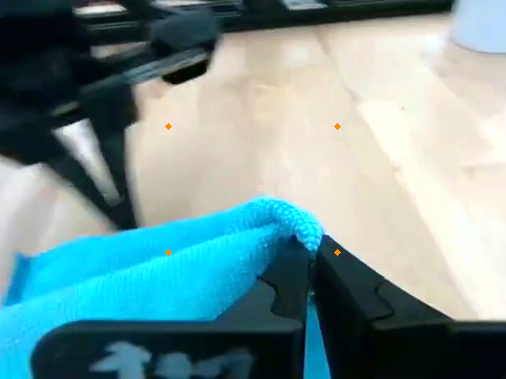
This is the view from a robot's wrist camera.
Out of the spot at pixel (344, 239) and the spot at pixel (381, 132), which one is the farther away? The spot at pixel (381, 132)
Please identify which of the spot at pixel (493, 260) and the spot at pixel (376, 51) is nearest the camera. The spot at pixel (493, 260)
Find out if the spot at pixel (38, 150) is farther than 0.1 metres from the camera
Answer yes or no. Yes
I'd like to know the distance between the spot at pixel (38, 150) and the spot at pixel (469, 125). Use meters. Approx. 0.292 metres
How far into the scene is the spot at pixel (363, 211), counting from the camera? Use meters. Approx. 0.208 metres
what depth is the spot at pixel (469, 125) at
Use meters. Approx. 0.261 metres
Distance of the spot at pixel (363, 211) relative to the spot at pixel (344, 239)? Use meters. Approx. 0.026 metres
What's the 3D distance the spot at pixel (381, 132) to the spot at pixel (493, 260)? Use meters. Approx. 0.127 metres
